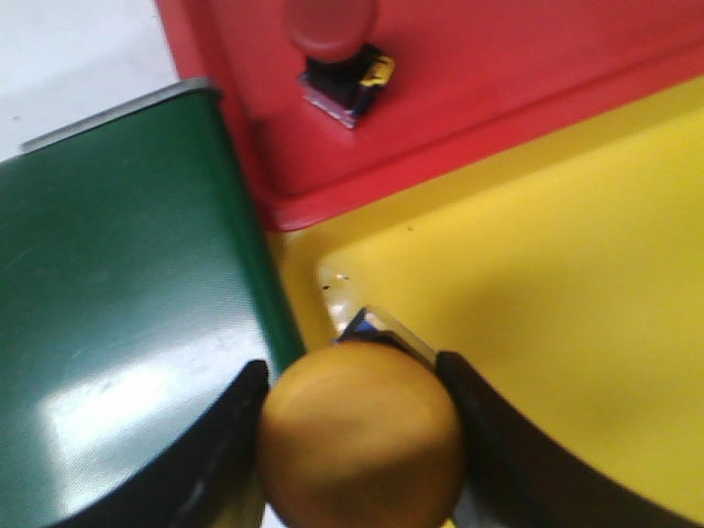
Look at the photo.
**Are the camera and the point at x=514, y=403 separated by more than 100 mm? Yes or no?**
yes

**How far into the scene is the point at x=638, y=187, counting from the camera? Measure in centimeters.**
It's 27.8 cm away.

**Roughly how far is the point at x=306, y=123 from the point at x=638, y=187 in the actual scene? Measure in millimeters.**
~174 mm

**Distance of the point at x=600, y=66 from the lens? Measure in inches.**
I'd estimate 11.3 in.

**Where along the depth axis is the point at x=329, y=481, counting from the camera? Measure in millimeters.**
88 mm from the camera.

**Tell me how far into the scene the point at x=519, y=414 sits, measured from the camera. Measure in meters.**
About 0.090 m from the camera.

